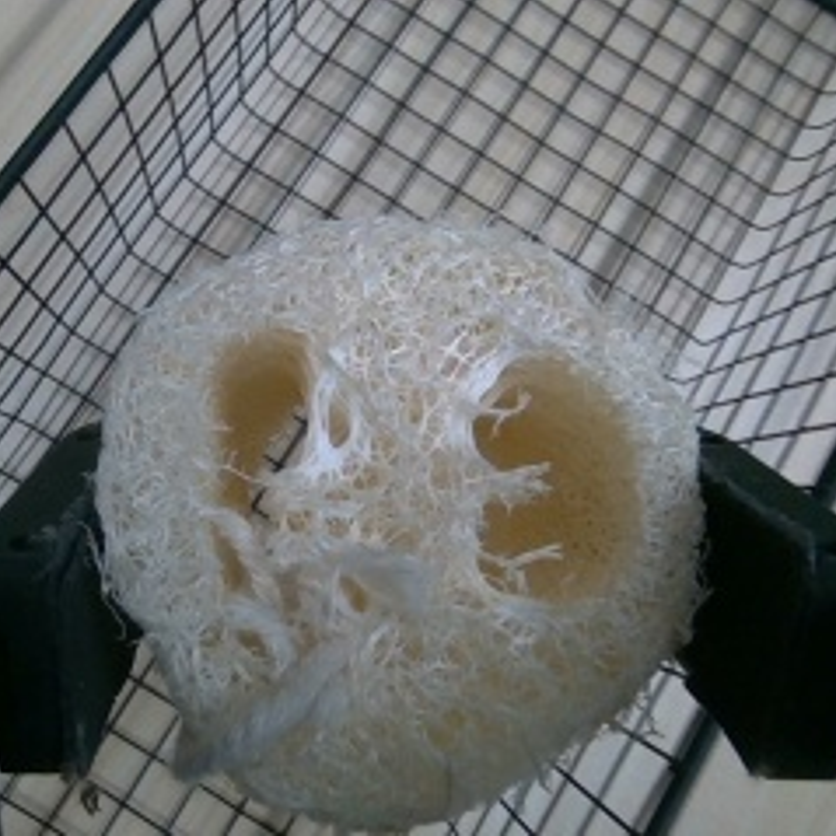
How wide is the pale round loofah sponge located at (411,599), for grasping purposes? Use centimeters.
6.2 centimeters.
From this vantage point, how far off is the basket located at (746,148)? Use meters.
0.224 meters.
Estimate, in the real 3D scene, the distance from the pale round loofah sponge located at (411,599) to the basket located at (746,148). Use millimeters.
216 millimeters.
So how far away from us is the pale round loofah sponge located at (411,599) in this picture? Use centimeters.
7.2 centimeters.
